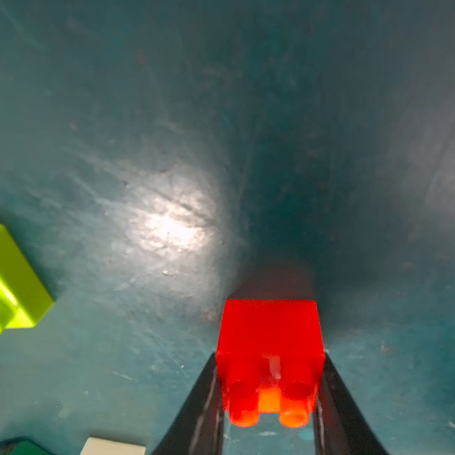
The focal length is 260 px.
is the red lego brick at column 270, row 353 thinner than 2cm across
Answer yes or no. no
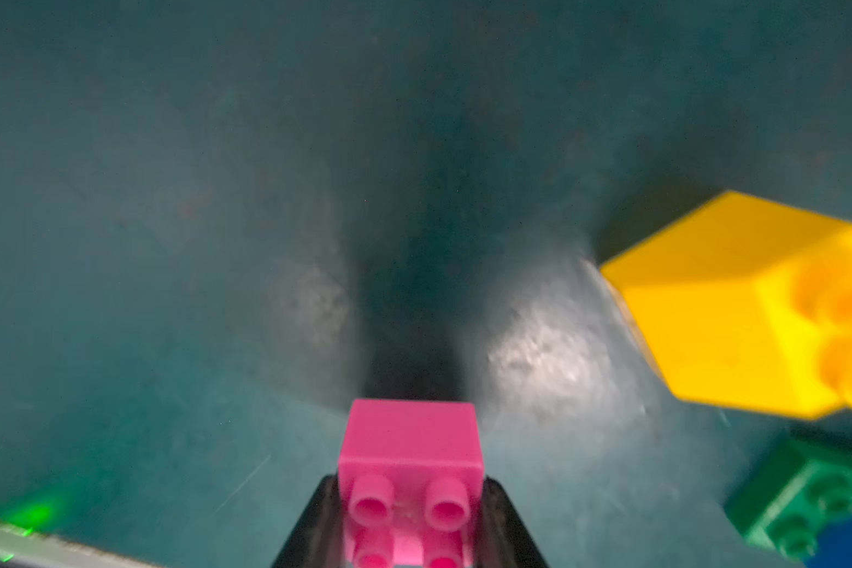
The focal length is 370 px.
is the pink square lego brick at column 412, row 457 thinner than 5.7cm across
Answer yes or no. yes
